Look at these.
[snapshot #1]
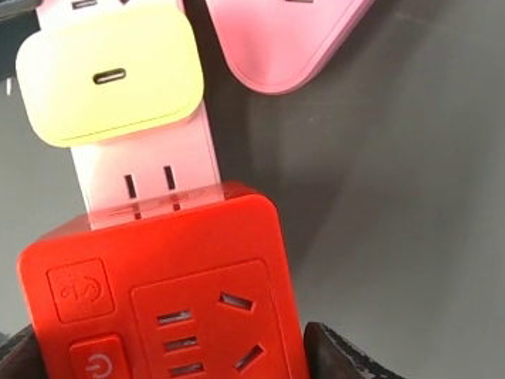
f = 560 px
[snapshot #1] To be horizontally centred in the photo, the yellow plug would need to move right.
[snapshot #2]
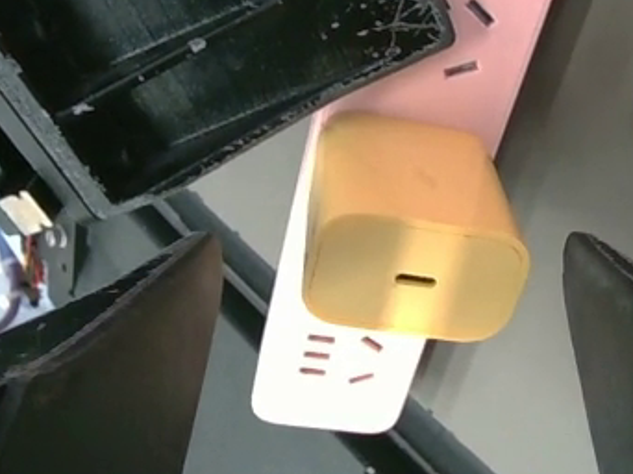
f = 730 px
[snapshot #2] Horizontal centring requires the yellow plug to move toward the left.
